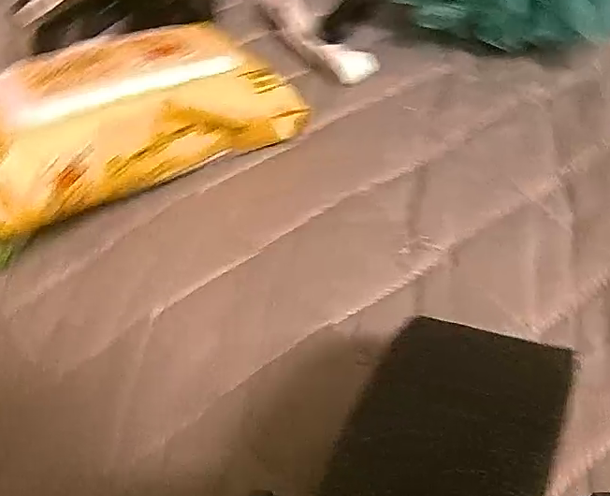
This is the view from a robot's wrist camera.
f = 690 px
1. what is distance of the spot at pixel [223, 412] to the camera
21.6 cm
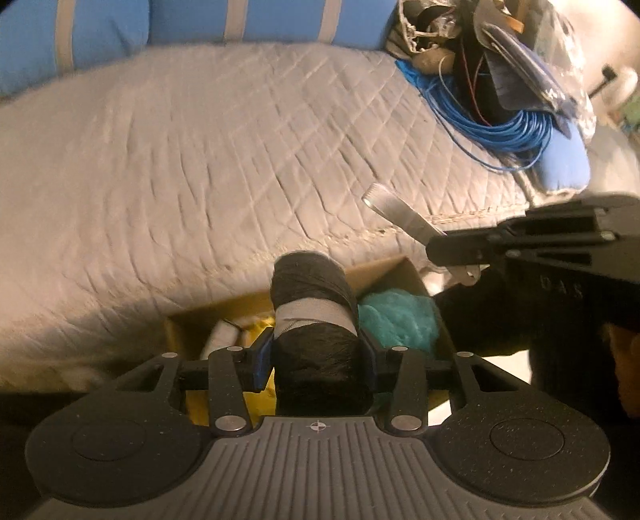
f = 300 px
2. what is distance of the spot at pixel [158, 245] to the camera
26.9 cm
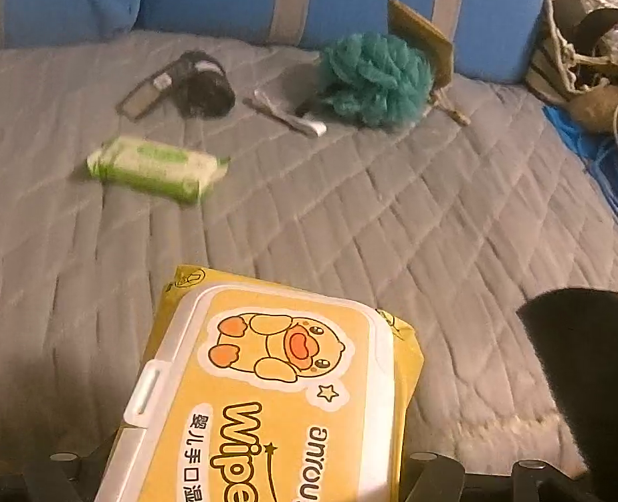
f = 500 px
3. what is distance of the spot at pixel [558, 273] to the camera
42.3 cm
